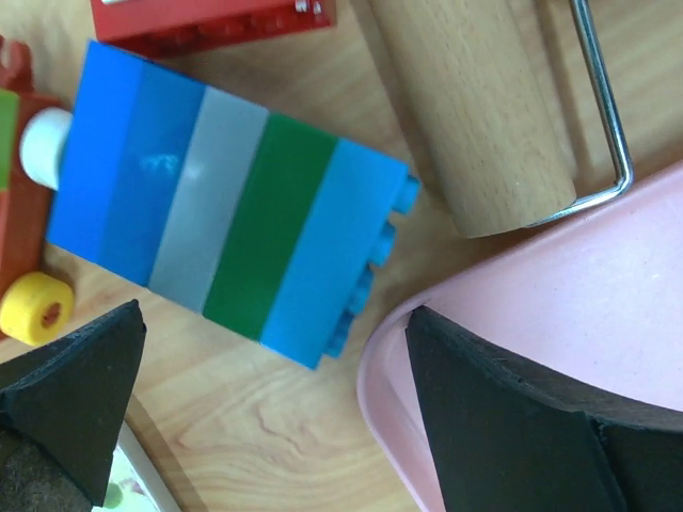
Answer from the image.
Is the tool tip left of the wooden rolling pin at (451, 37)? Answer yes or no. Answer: Yes
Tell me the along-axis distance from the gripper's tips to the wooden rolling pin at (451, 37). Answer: 0.027 m
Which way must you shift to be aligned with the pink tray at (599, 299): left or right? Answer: Right
